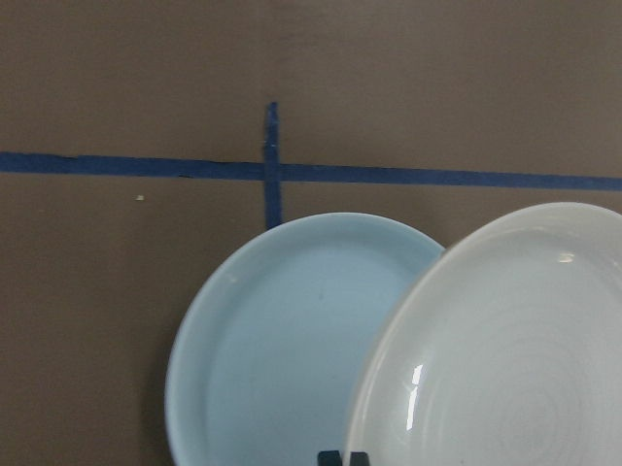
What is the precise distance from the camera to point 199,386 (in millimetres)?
231

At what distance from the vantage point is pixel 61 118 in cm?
22.3

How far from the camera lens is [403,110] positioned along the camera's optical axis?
281 mm

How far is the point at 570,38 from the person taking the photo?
32.5cm

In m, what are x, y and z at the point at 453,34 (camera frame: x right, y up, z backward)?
(0.092, 0.134, -0.295)

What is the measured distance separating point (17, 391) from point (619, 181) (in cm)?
39.8

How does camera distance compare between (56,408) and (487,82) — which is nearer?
(56,408)

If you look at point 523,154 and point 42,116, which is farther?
point 523,154

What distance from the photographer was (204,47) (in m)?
0.25

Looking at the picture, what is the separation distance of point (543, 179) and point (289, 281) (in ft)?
0.63

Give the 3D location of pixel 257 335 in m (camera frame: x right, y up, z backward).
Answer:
(-0.028, -0.050, -0.242)

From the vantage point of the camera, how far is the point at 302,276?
0.25 m

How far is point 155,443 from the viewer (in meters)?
0.23

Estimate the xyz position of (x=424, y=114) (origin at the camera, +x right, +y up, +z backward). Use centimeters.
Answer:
(7.1, 8.0, -28.5)

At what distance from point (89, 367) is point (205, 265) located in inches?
2.89

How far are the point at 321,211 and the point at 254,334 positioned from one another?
0.08 meters

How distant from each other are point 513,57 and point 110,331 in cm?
30.2

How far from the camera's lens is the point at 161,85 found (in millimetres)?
238

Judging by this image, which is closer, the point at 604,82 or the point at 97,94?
the point at 97,94

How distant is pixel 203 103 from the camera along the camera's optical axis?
0.24 m

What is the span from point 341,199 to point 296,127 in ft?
0.16
